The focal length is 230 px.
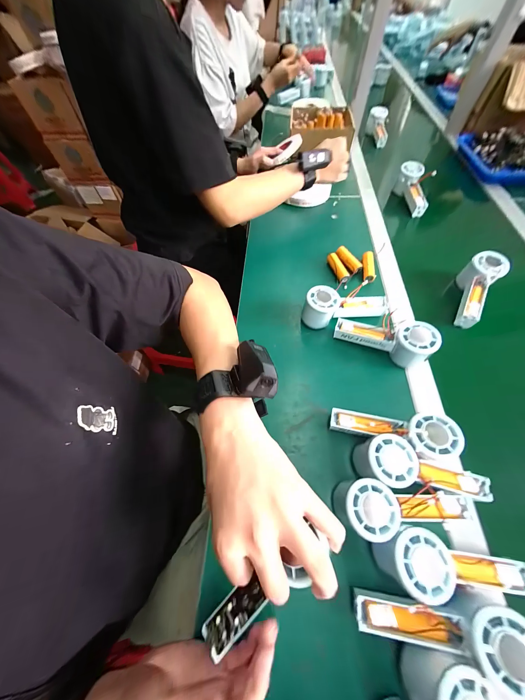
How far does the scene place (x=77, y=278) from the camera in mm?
201

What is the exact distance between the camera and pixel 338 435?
1.134 feet

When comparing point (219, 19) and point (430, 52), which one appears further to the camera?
point (430, 52)

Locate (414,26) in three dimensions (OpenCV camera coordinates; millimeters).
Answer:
(922, -1964, 1424)

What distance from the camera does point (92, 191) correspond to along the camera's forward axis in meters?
1.25

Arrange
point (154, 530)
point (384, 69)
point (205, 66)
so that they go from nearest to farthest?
point (154, 530), point (205, 66), point (384, 69)

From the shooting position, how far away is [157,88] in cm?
36.1

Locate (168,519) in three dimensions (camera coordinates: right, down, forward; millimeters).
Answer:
(-135, 243, 337)

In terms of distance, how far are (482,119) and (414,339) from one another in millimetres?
957

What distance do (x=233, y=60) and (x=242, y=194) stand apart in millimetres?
1039

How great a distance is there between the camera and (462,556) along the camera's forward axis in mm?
253

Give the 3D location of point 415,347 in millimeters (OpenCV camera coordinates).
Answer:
(228, -3, 350)

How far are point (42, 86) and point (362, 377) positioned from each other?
1600mm

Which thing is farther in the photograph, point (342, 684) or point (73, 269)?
point (342, 684)

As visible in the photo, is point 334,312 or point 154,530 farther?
point 334,312

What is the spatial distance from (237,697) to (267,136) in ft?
4.83

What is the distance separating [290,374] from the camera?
41.7 cm

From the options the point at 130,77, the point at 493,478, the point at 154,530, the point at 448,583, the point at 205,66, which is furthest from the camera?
the point at 205,66

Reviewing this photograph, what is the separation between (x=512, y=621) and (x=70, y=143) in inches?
71.43

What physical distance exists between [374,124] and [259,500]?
1.17 metres

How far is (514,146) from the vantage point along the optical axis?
0.69 metres

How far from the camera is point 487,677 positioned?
198 mm

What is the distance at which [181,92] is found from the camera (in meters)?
0.37
